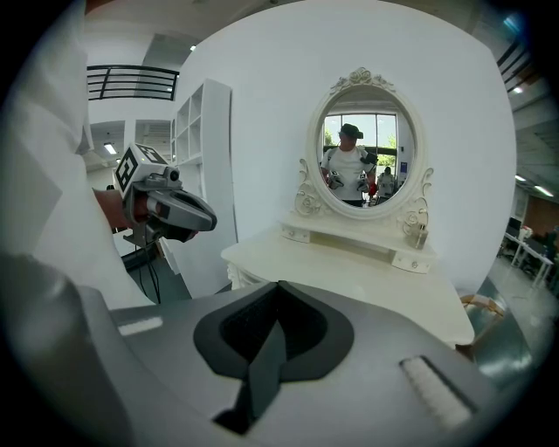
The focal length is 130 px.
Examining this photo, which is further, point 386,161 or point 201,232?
point 201,232

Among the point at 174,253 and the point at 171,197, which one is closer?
the point at 171,197

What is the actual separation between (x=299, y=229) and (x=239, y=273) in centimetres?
35.9

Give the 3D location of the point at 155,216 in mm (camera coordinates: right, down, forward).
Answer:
(-181, -7, 153)

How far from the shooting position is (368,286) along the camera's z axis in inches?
14.67

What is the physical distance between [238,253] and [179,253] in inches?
25.89

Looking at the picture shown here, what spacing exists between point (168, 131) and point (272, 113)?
2870 mm

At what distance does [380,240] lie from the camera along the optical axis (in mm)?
485

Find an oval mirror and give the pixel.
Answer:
[367, 145]

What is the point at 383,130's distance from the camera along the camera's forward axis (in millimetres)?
429

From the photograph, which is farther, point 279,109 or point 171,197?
point 279,109

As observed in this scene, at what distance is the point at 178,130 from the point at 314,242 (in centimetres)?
180.0

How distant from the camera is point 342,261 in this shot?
517mm

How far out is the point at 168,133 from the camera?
204.4cm

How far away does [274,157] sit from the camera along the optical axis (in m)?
0.810

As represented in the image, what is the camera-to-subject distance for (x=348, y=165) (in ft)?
1.878

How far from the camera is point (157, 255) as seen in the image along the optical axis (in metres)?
1.652

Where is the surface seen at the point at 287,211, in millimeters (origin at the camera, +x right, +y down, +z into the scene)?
(66, -61, 844)
